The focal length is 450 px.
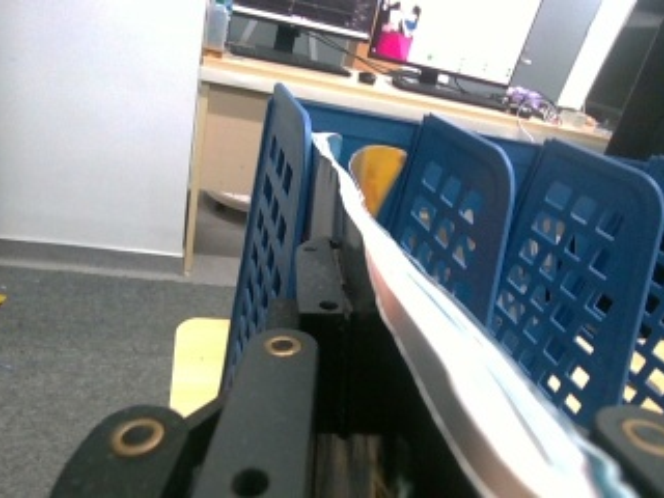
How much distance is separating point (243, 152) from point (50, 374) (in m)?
0.86

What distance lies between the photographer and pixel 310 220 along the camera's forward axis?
154 mm

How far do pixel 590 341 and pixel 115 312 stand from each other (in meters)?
1.38

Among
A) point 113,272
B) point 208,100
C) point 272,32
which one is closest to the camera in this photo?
point 208,100

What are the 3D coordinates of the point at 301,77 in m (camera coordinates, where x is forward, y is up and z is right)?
(1.482, 0.565, -0.102)

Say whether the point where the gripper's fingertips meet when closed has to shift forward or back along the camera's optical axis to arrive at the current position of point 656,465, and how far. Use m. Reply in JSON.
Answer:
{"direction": "back", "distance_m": 0.059}

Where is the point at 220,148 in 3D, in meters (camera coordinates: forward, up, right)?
(1.465, 0.333, -0.369)

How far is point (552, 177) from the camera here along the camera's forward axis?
26.7 cm

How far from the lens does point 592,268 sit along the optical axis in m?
0.24

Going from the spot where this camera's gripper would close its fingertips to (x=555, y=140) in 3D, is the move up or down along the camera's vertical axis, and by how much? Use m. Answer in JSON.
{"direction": "up", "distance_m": 0.070}

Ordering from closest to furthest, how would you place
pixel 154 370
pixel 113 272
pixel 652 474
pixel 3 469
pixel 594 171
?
pixel 652 474, pixel 594 171, pixel 3 469, pixel 154 370, pixel 113 272

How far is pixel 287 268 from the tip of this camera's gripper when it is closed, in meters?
0.05

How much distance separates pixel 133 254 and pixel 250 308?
147.0 centimetres

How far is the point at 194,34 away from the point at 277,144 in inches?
49.94

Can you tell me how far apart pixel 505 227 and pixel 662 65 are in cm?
160.1

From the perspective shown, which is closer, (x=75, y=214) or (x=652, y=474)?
(x=652, y=474)

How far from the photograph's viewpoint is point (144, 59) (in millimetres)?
1259

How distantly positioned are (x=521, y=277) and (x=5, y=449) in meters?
1.09

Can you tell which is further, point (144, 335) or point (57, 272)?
point (57, 272)

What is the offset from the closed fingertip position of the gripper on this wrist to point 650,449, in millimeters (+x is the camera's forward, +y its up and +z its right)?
(-56, -17, 38)

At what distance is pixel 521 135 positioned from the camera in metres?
1.67

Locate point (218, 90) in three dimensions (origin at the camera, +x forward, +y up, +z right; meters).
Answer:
(1.371, 0.492, -0.352)

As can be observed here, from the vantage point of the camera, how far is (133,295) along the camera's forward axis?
144.9 cm

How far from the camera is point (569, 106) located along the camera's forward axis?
2213 millimetres

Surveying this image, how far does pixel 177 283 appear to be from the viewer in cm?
157.0

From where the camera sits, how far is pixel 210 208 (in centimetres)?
216.2

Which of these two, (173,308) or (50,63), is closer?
(50,63)
